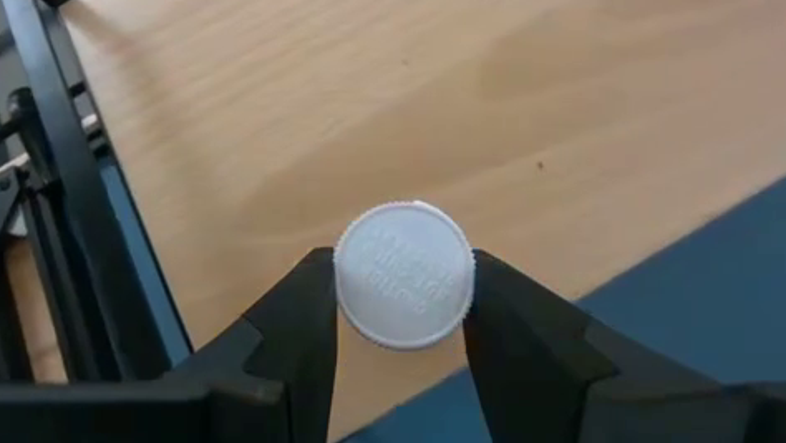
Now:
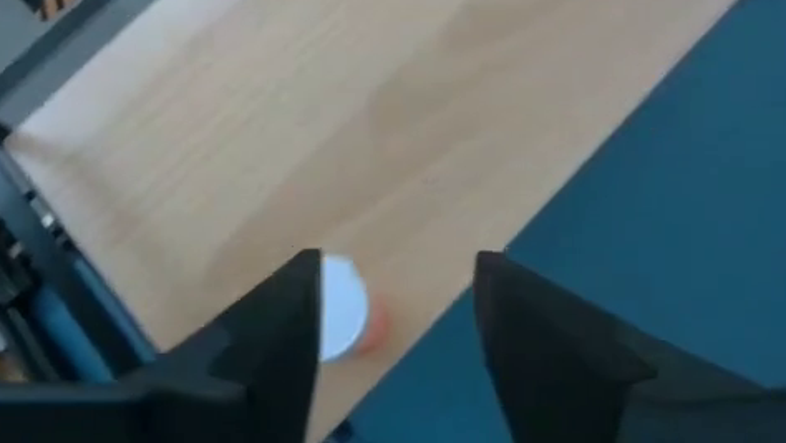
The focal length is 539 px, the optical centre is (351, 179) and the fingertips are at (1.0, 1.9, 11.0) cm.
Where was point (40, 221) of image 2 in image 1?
[80, 119]
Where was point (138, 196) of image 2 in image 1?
[188, 100]
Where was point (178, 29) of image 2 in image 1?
out of view
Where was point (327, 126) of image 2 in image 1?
[432, 71]
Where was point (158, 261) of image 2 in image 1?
[191, 180]
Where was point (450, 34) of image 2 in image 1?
out of view
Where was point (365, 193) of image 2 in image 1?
[461, 162]
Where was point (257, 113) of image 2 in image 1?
[350, 36]
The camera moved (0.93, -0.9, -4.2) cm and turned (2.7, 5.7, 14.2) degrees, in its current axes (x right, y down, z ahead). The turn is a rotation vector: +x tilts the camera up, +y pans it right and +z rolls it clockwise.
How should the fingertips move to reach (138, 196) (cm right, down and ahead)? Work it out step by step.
Match in image 1: (188, 100)
Lens distortion: small
Without the rotation = (188, 100) rotated by (-2.7, -5.7, -14.2) degrees = (117, 174)
Parallax in y = 174 − 196 = -22 px
Pixels from centre = 174 − 179 = -5 px
Depth = (focal length × move down − pixels from centre × move ahead) / parallax = (539 × (-0.9) − (-5) × (-4.2)) / (-22) = (-485.1 − 21) / (-22) = -506.1 / (-22) = 23.0 cm
Right of the camera = (x − centre x) × depth / focal length = (138 − 351) × 23.0 / 539 = -9.1 cm
Down from the camera = (y − centre y) × depth / focal length = (196 − 179) × 23.0 / 539 = 0.7 cm
From the fingertips = (right, down, depth) − fingertips = (-9.1, 0.7, 23.0) − (1.0, 1.9, 11.0) = (-10.1, -1.2, 12.0) cm
Would the fingertips close on that exact spot? no
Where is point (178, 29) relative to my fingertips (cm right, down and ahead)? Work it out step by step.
Match in image 1: out of view, so can't triangulate
Depth ≈ 25.0 cm
Right of the camera = (x − centre x) × depth / focal length = (178 − 351) × 25.0 / 539 = -8.0 cm
Down from the camera = (y − centre y) × depth / focal length = (29 − 179) × 25.0 / 539 = -7.0 cm
From the fingertips = (right, down, depth) − fingertips = (-8.0, -7.0, 25.0) − (1.0, 1.9, 11.0) = (-9.0, -8.9, 14.0) cm
Would the fingertips close on that exact spot? no
